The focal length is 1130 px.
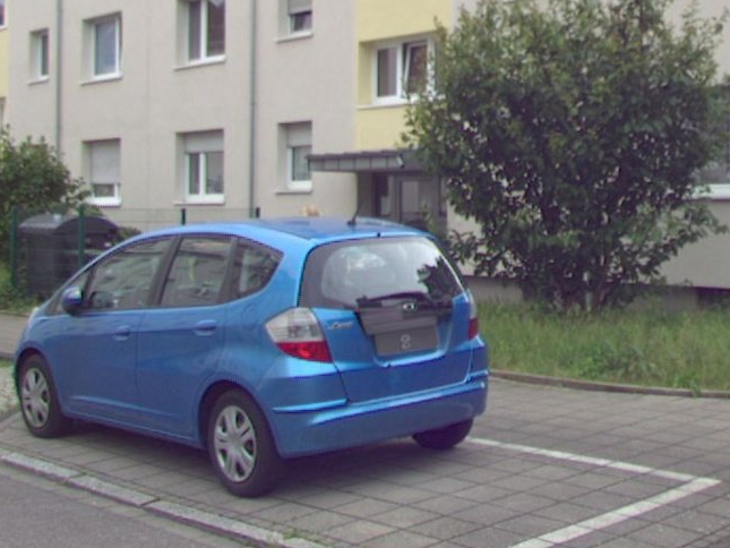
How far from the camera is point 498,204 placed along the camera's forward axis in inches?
506

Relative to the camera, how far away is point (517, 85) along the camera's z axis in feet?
38.2

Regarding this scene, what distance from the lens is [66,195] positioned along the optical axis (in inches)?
922

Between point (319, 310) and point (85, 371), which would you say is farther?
point (85, 371)

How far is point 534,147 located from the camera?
1198 cm

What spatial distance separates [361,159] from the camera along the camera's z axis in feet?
57.9

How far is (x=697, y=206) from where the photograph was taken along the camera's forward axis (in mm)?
11669

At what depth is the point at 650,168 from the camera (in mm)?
11881

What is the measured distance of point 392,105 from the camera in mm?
19074

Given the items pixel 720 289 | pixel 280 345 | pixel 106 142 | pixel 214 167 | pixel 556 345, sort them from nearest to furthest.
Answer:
1. pixel 280 345
2. pixel 556 345
3. pixel 720 289
4. pixel 214 167
5. pixel 106 142

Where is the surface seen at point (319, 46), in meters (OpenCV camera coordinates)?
(-0.76, -3.91, 20.00)

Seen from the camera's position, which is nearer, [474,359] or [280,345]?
[280,345]

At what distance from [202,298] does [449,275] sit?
5.17 ft

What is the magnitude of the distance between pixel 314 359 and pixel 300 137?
14.9 m

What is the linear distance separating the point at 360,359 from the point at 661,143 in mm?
6332

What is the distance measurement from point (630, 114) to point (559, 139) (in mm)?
934

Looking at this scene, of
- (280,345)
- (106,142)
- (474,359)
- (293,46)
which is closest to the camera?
(280,345)

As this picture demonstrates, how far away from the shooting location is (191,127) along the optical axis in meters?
23.1

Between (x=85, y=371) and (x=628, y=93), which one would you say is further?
(x=628, y=93)

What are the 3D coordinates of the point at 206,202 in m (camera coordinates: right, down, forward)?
(-3.11, -1.42, 23.13)

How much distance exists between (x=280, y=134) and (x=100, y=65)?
754 cm

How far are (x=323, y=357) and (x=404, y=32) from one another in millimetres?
13050

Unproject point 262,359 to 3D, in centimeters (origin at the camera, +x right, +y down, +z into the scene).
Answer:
(-54, 44, 622)
